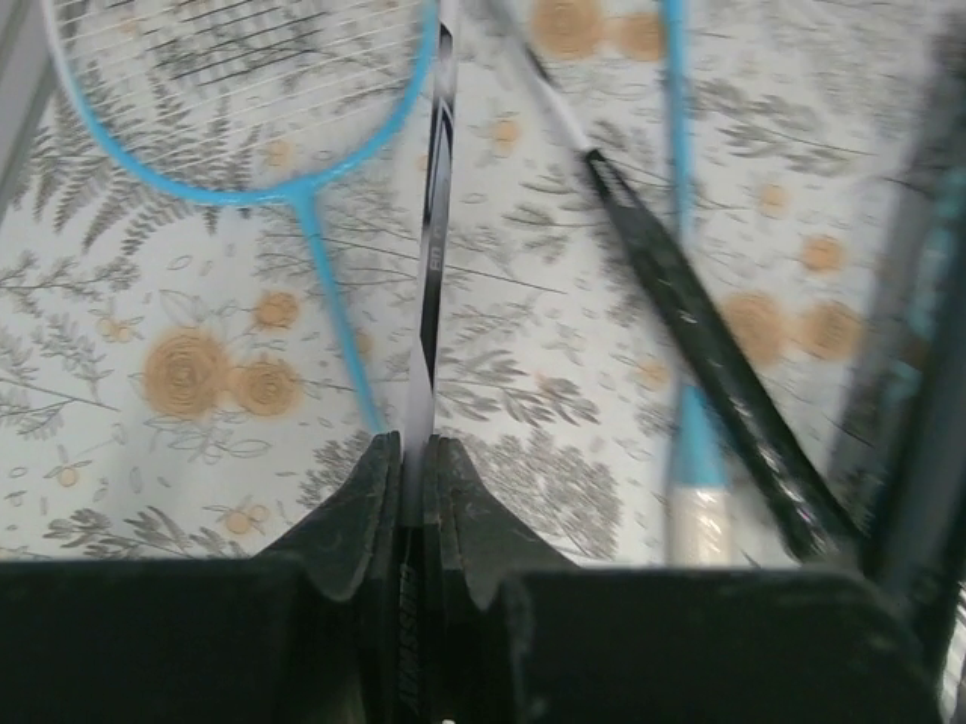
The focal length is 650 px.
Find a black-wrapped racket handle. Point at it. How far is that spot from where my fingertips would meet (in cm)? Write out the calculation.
Where the fingertips would meet: pixel (422, 451), depth ≈ 14.9 cm
Black-wrapped racket handle: pixel (812, 521), depth ≈ 27.8 cm
Forward = object depth − fingertip depth = 27.8 − 14.9 = 12.9 cm
Right of the fingertips ≈ 16.7 cm
Down from the fingertips ≈ 4.7 cm
Distance = √(forward² + right² + down²) = √(12.9² + 16.7² + 4.7²) = 21.6 cm
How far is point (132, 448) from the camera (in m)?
0.32
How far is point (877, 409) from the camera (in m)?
0.32
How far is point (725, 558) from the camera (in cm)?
30.0
